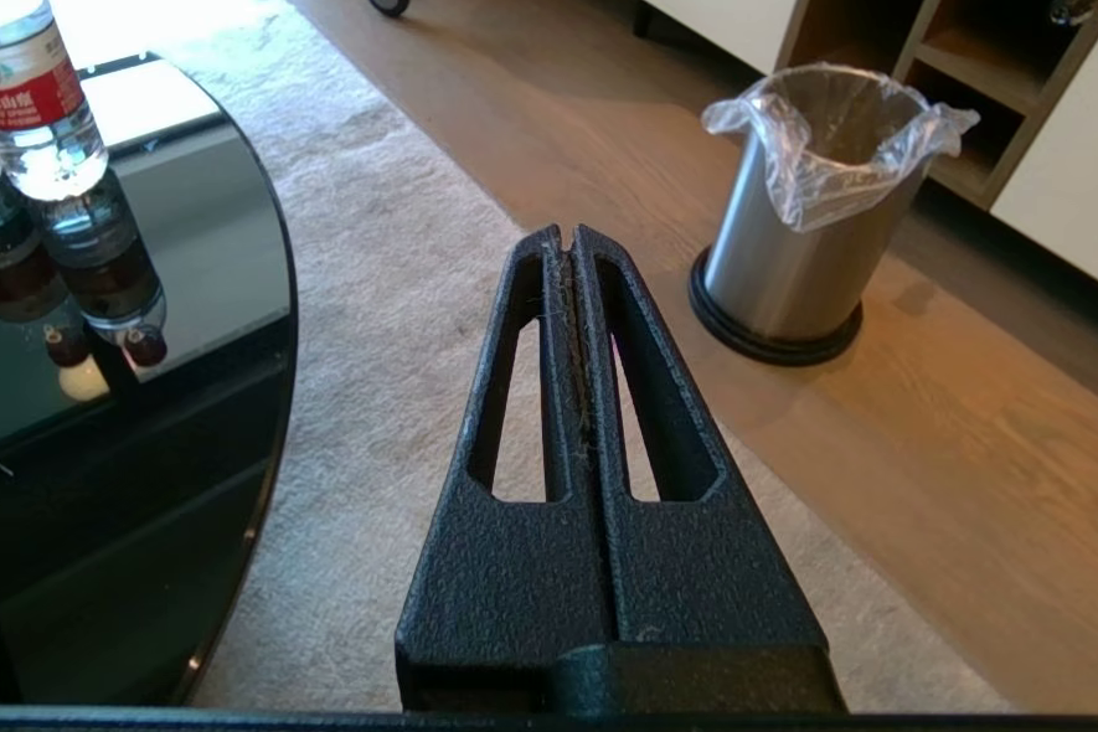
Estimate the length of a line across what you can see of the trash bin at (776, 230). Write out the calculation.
Actual size ≈ 36.3 cm
Edges: (717, 335), (867, 72)
Size in the image = √((867 − 717)² + (335 − 72)²) = 303 px
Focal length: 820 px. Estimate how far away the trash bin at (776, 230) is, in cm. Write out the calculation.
Distance from the camera = focal length × actual size ÷ size in the image = 820 × 36.3 ÷ 303 = 98.2 cm
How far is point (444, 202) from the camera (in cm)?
123.2
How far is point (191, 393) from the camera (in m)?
0.439
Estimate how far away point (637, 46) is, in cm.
157.0
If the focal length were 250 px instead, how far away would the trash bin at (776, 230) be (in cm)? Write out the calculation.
Distance from the camera = focal length × actual size ÷ size in the image = 250 × 36.3 ÷ 303 = 30.0 cm
